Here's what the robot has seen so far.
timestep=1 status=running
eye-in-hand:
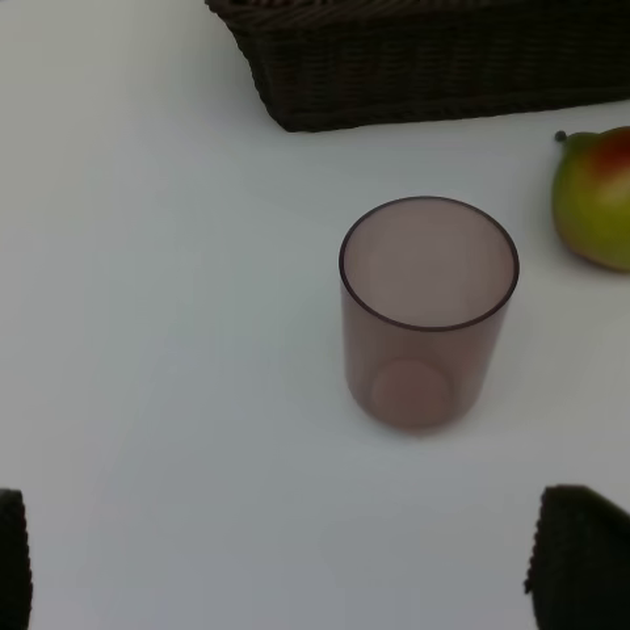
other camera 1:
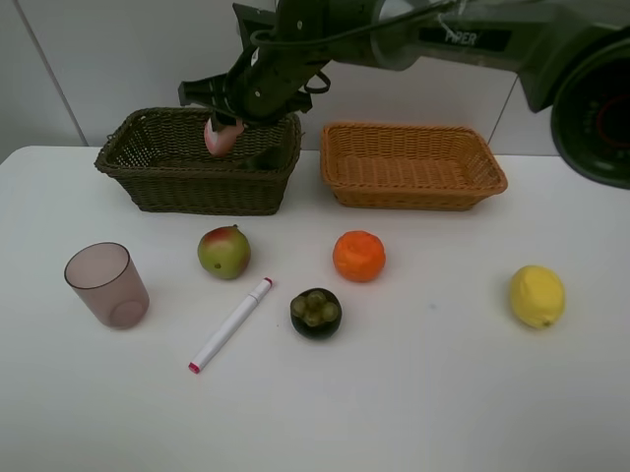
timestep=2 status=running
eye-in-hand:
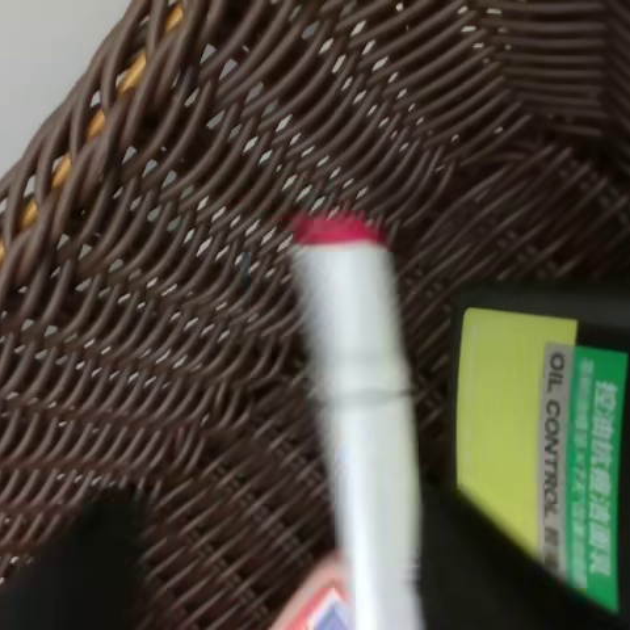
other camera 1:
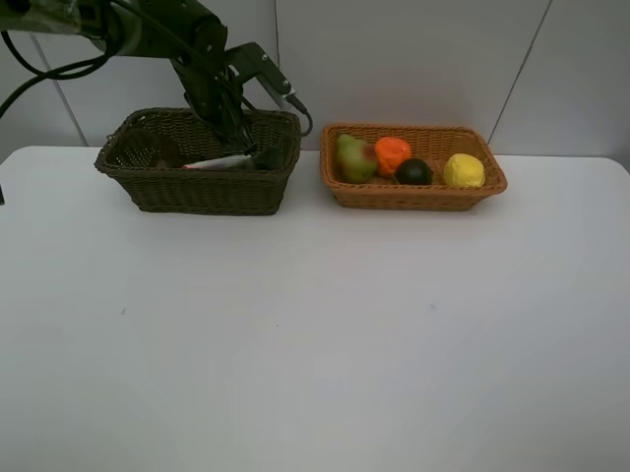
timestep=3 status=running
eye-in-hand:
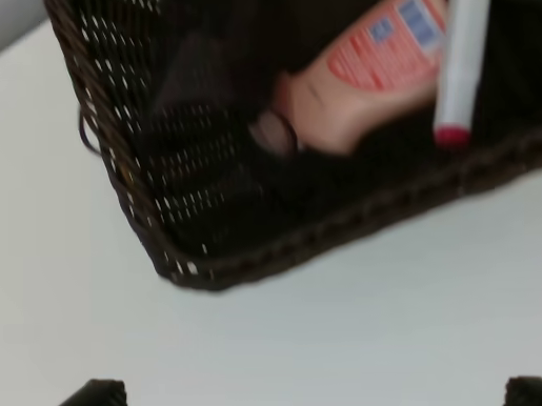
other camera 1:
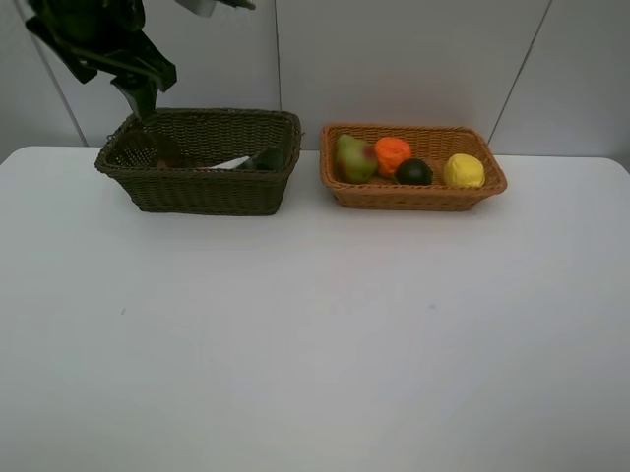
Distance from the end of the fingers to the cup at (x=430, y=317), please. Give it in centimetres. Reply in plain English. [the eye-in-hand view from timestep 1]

From the fingertips, the distance to the cup at (x=430, y=317) comes to 22.9 cm.

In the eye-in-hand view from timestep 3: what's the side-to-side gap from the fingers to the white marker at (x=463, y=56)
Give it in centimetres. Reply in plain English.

Measured sideways from the fingers, the position of the white marker at (x=463, y=56) is 6.5 cm right.

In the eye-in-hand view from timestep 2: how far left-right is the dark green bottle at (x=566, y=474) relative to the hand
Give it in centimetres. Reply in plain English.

Compared with the fingertips, the dark green bottle at (x=566, y=474) sits off to the side by 4.8 cm right.

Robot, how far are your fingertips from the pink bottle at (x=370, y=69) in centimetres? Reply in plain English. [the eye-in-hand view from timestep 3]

Measured at the fingertips, my distance to the pink bottle at (x=370, y=69) is 20.5 cm.

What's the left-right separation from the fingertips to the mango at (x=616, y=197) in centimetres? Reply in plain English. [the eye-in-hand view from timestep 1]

The side offset from the fingertips to the mango at (x=616, y=197) works out to 15.5 cm right.

